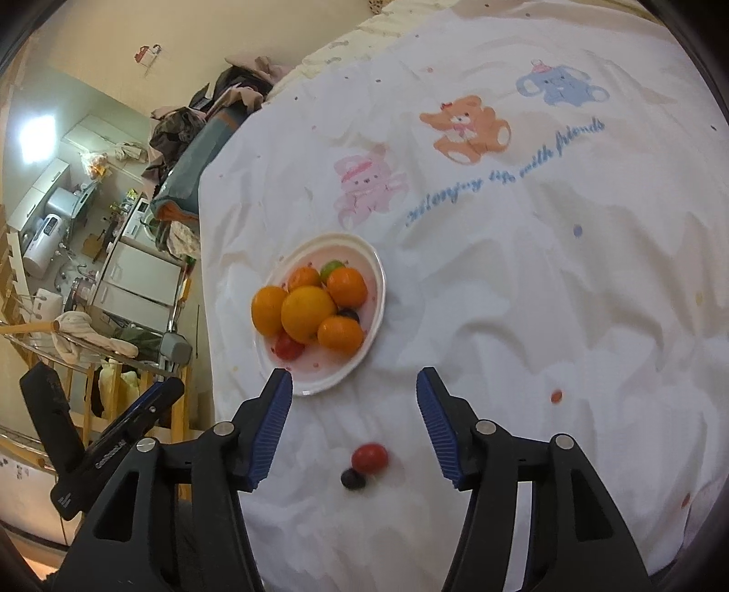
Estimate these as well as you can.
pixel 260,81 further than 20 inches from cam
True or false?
true

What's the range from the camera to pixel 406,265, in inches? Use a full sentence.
The depth at pixel 406,265 is 11.1 inches.

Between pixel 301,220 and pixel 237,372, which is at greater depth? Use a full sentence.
Of pixel 301,220 and pixel 237,372, the one sitting further away is pixel 301,220.

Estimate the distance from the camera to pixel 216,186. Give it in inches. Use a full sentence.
Pixel 216,186 sits 20.4 inches from the camera.

